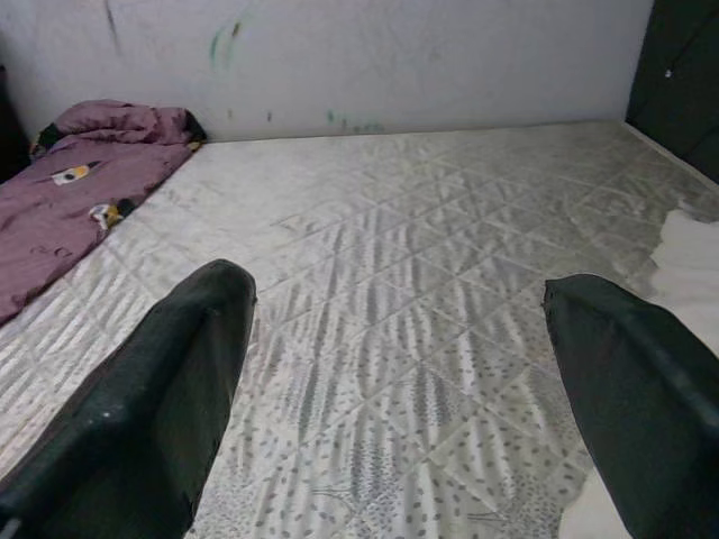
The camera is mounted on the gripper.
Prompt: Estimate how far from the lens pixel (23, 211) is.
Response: 40.4 in

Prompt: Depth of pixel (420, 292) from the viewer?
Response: 28.1 in

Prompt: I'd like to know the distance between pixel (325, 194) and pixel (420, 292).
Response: 15.9 in

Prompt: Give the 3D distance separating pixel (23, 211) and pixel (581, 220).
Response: 46.3 in

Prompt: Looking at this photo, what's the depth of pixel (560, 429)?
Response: 19.6 in

